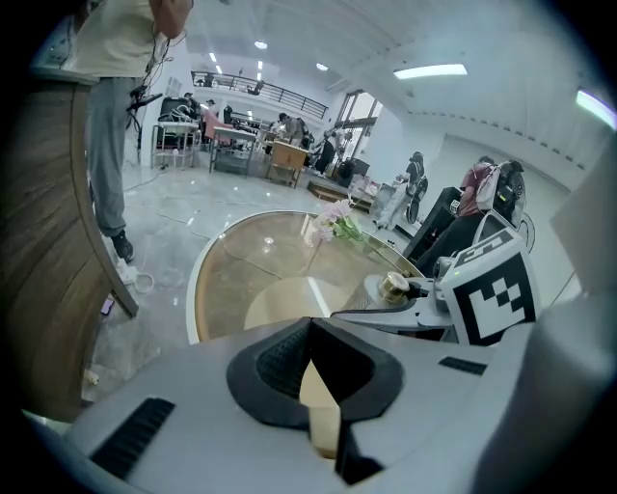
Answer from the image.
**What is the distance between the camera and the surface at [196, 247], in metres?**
0.743 m

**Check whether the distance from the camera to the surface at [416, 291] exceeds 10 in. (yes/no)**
No

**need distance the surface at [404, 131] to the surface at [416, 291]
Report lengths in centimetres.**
458.0 cm

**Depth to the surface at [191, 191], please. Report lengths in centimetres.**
128.8 cm

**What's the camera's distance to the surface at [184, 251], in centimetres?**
68.6 cm

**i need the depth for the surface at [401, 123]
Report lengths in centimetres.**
276.1 cm

